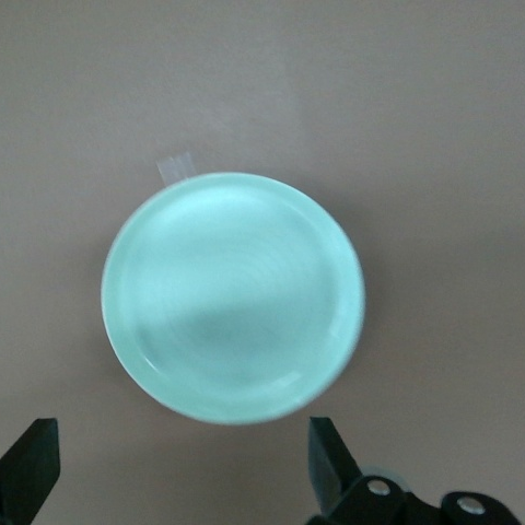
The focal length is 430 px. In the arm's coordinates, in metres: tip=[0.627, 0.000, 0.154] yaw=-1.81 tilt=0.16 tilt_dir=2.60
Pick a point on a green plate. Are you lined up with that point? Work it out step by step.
Green plate: at (233, 295)
Where the gripper would land: (205, 301)
Gap right in the image ≈ 0.021 m
Gap up in the image ≈ 0.004 m
Image right, in the arm's axes = (cos(yaw), sin(yaw)) = (cos(-1.81), sin(-1.81)) = (-0.237, -0.972)
Image up, in the arm's axes = (-sin(yaw), cos(yaw)) = (0.972, -0.237)
Move = gap right × image right + gap up × image up = 0.021 × (-0.237, -0.972) + 0.004 × (0.972, -0.237) = (-0.001, -0.021) m
New position = tip + move = (0.627, 0.000) + (-0.001, -0.021) = (0.626, -0.021) m
Length of the move = √((-0.001)² + (-0.021)²) = 0.021 m
Lined up (within 0.02 m)? 0.021 ≥ 0.02, so no
